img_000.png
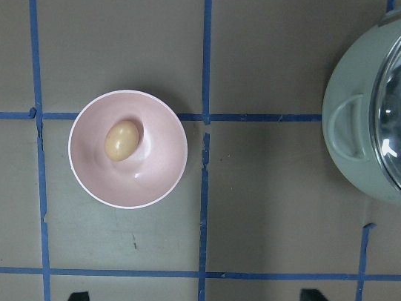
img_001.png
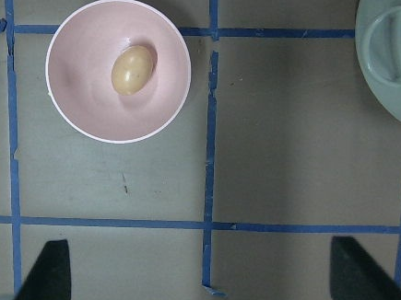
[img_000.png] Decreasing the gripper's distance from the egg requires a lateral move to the left.
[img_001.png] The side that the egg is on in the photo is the left.
